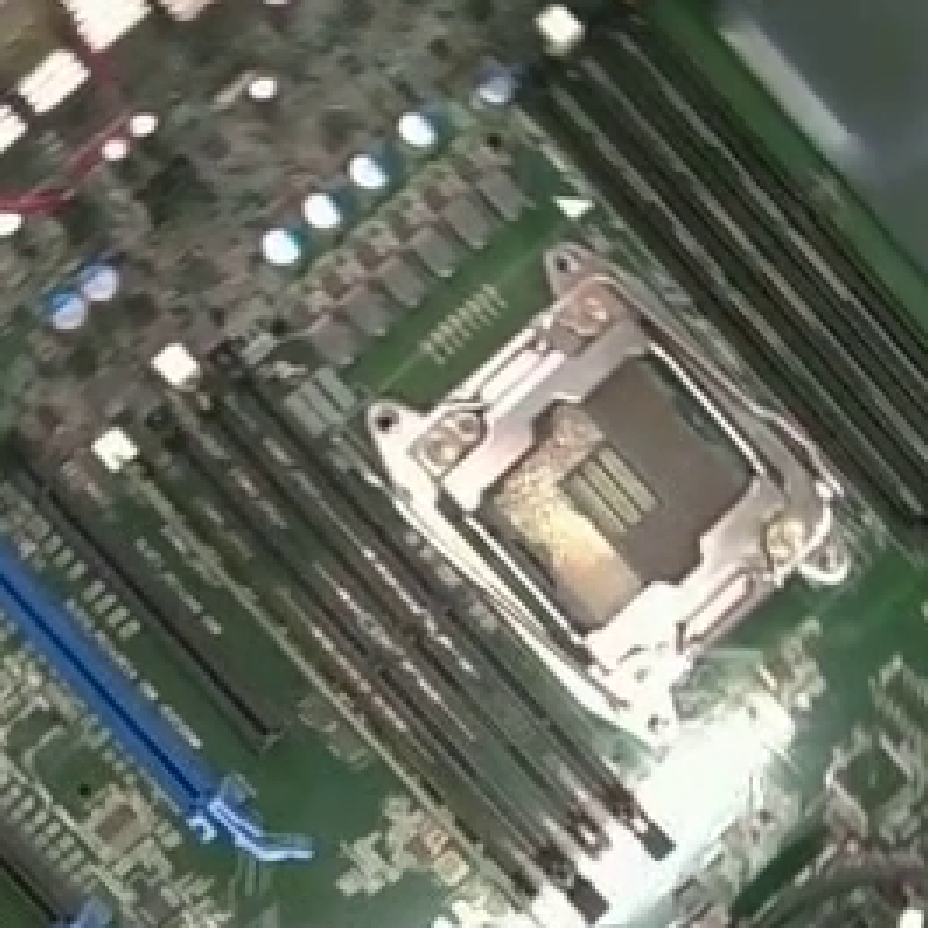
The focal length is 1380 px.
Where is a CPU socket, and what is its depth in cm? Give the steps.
Pixel: (593, 478)
Endpoints: (490, 361), (740, 616)
Size in pixels = sqrt((740 - 490)**2 + (616 - 361)**2) = 357 px
Physical size ~ 8.3 cm
Depth = focal length * physical size / size in pixels = 1380 * 8.3 / 357 = 32.1 cm
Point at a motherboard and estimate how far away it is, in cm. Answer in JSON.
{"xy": [400, 485], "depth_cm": 31.6}
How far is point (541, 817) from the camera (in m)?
0.317
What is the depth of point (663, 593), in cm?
31.8
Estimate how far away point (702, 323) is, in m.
0.324
